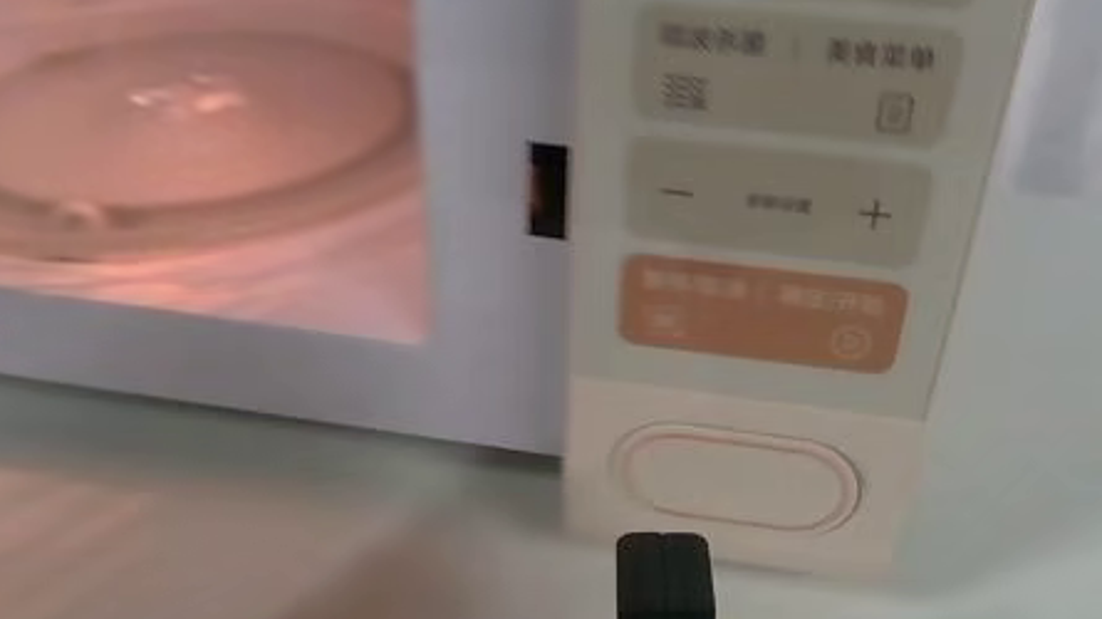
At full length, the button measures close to 55 millimeters.
